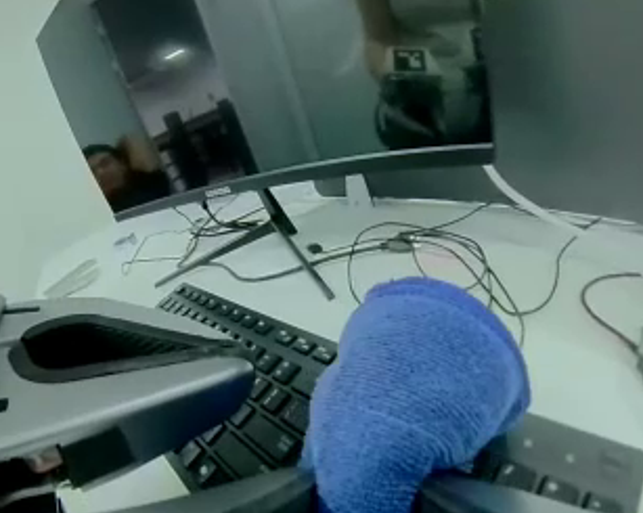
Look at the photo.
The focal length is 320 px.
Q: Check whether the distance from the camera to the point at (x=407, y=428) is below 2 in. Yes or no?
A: No
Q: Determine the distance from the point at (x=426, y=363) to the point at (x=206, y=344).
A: 3.6 in
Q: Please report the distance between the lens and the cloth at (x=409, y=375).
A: 3.2 in
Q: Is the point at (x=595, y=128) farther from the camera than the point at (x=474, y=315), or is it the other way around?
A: The point at (x=595, y=128)
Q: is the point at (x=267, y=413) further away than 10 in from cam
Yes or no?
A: No
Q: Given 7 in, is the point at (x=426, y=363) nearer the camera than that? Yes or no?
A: Yes
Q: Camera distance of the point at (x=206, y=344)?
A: 5.0 in
